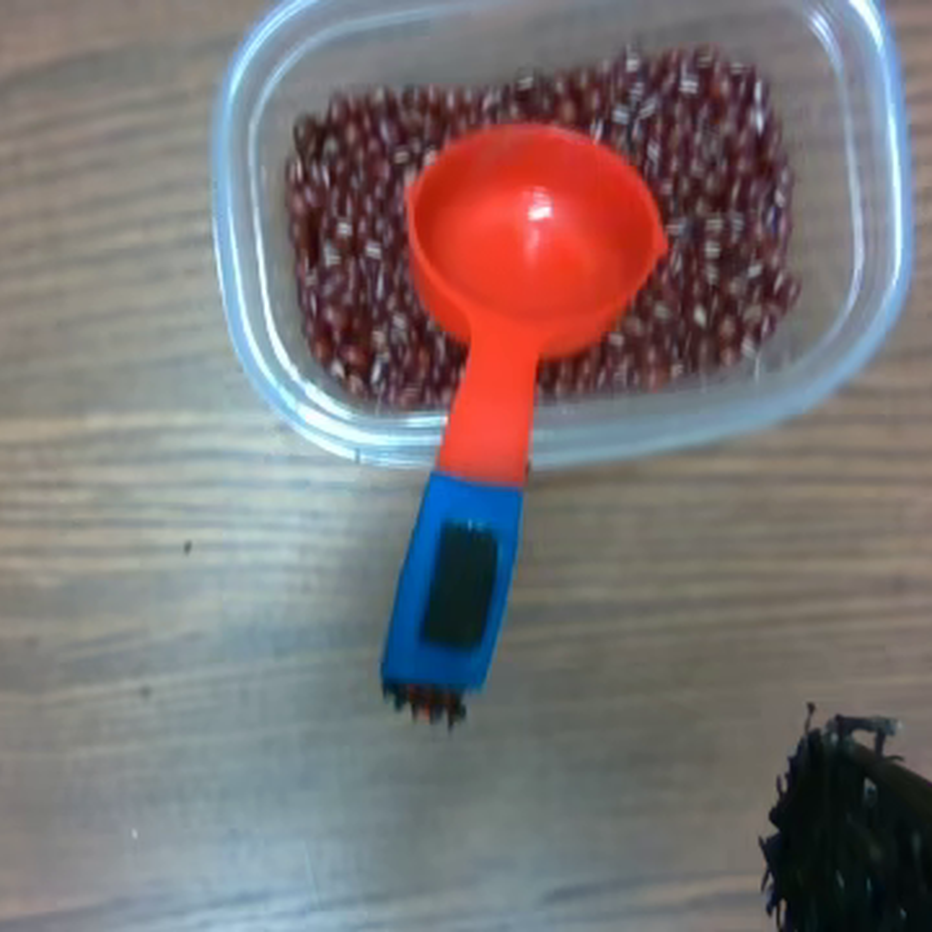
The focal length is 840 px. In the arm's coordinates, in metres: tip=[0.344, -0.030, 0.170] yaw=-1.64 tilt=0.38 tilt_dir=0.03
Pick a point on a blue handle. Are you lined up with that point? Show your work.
Blue handle: at (467, 534)
Spot straight below the gripper: (398, 606)
Offset right in the picture ≈ 0.014 m
Offset up in the picture ≈ 0.014 m
Picture right, in the arm's axes = (cos(yaw), sin(yaw)) = (cos(-1.64), sin(-1.64)) = (-0.069, -0.998)
Picture up, in the arm's axes = (-sin(yaw), cos(yaw)) = (0.998, -0.069)
Move = offset right * picture right + offset up * picture up = 0.014 * (-0.069, -0.998) + 0.014 * (0.998, -0.069) = (0.013, -0.015) m
New position = tip + move = (0.344, -0.030) + (0.013, -0.015) = (0.357, -0.045) m
Length of the move = sqrt(0.013^2 + (-0.015)^2) = 0.01985 m
Lined up (within 0.02 m)? 0.01985 < 0.02, so yes
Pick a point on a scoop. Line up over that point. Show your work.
Scoop: at (534, 229)
Spot straight below the gripper: (398, 606)
Offset right in the picture ≈ 0.036 m
Offset up in the picture ≈ 0.094 m
Picture right, in the arm's axes = (cos(yaw), sin(yaw)) = (cos(-1.64), sin(-1.64)) = (-0.069, -0.998)
Picture up, in the arm's axes = (-sin(yaw), cos(yaw)) = (0.998, -0.069)
Move = offset right * picture right + offset up * picture up = 0.036 * (-0.069, -0.998) + 0.094 * (0.998, -0.069) = (0.091, -0.042) m
New position = tip + move = (0.344, -0.030) + (0.091, -0.042) = (0.435, -0.072) m
Length of the move = sqrt(0.091^2 + (-0.042)^2) = 0.100 m
Lined up before the move (within 0.02 m)? 0.100 >= 0.02, so no
